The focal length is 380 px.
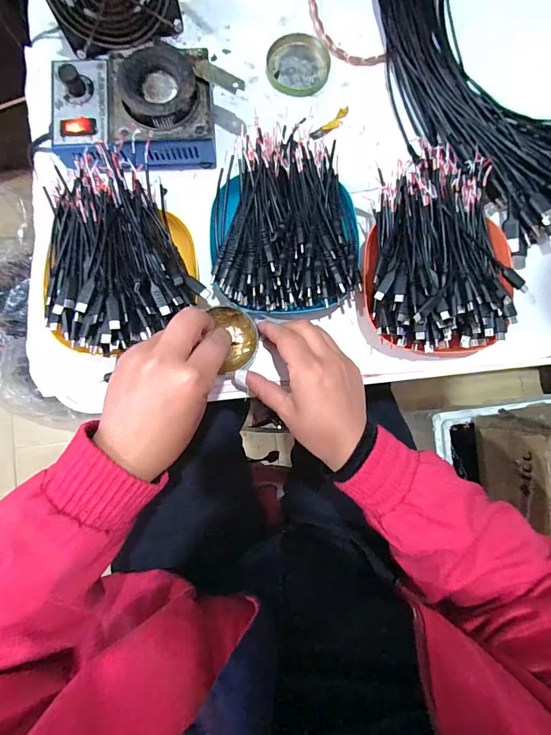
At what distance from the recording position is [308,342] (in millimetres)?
323

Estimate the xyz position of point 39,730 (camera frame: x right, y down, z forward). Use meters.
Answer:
(-0.124, 0.191, 0.200)

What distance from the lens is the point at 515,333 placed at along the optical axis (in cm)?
38.3

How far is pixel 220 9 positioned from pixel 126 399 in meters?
0.448

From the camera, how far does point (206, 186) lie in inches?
15.85

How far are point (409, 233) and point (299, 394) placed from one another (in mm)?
175

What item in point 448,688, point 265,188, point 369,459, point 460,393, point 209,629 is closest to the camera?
point 448,688

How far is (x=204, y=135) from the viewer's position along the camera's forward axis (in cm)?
35.3

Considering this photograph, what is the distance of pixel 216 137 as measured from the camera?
0.399 meters

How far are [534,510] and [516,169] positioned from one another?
415mm

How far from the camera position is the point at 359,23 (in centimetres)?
41.2

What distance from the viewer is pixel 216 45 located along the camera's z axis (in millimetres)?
409

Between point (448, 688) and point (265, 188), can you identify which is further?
point (265, 188)

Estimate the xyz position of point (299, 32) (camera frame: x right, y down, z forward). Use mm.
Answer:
(26, -361, 408)

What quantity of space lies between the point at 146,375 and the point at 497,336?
29.6 cm

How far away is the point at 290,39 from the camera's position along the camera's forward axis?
0.406 meters

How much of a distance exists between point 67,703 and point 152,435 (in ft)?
0.505

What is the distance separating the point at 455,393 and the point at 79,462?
2.756 ft

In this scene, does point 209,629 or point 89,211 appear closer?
point 209,629

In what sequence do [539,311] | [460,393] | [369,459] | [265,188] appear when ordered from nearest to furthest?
[369,459] → [265,188] → [539,311] → [460,393]

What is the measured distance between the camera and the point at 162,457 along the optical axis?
0.861 ft

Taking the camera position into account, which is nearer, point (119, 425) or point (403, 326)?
point (119, 425)

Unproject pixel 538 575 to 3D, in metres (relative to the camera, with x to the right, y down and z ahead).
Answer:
(0.198, 0.157, 0.286)
